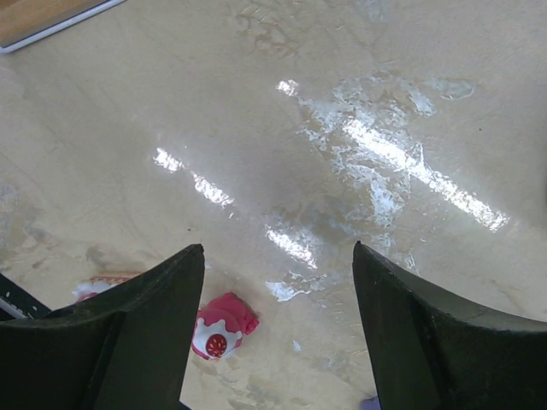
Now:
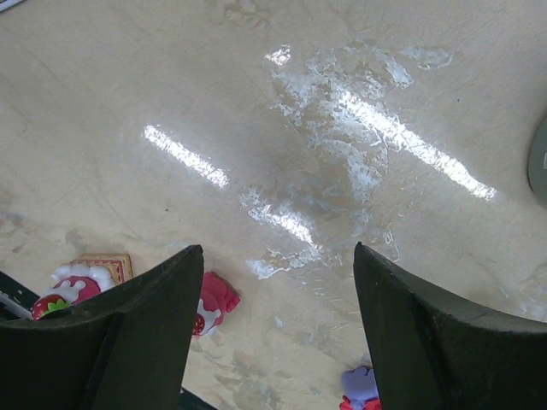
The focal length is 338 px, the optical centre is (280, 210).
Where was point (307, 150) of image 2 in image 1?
[331, 174]
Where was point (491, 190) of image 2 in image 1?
[514, 217]
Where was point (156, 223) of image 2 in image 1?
[178, 242]
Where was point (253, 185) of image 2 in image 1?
[276, 207]
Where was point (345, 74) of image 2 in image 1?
[370, 102]
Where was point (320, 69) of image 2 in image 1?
[346, 97]
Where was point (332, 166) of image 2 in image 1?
[356, 191]
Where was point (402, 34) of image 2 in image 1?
[425, 66]
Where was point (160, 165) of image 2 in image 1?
[185, 185]
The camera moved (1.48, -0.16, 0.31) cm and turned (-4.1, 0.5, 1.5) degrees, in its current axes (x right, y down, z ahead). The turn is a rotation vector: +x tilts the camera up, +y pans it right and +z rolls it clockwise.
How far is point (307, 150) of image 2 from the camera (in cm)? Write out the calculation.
Match in image 1: (331, 174)
Lens distortion: small
Corrected for the turn = (331, 174) rotated by (4.1, -0.5, -1.5) degrees = (327, 148)
Disparity in x = 327 − 307 = 20 px
Pixels from centre = 327 − 280 = 47 px
Depth = (focal length × move right − pixels from centre × move ahead) ÷ disparity = (338 × 1.48 − 47 × 0.31) ÷ 20 = (500.24 − 14.57) ÷ 20 = 485.67 ÷ 20 = 24.3 cm
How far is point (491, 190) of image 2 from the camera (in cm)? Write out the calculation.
Match in image 1: (514, 217)
Lens distortion: small
Corrected for the turn = (514, 217) rotated by (4.1, -0.5, -1.5) degrees = (510, 187)
Disparity in x = 510 − 491 = 19 px
Pixels from centre = 510 − 280 = 230 px
Depth = (focal length × move right − pixels from centre × move ahead) ÷ disparity = (338 × 1.48 − 230 × 0.31) ÷ 19 = (500.24 − 71.3) ÷ 19 = 428.94 ÷ 19 = 22.6 cm
